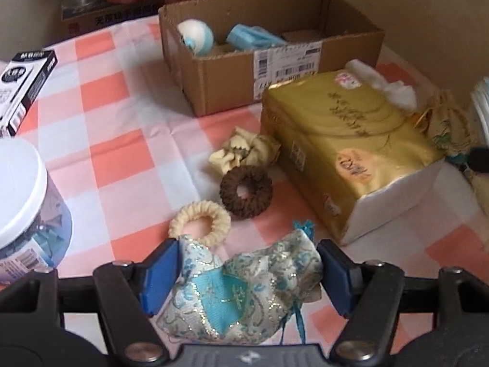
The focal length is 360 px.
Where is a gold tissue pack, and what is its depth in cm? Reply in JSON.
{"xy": [354, 155], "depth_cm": 24.5}
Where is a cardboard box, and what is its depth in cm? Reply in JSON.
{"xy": [225, 79], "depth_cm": 32.8}
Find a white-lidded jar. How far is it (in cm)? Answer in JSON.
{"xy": [3, 214], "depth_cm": 19.2}
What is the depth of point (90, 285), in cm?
9.1
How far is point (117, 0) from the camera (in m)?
0.983
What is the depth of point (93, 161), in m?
0.315
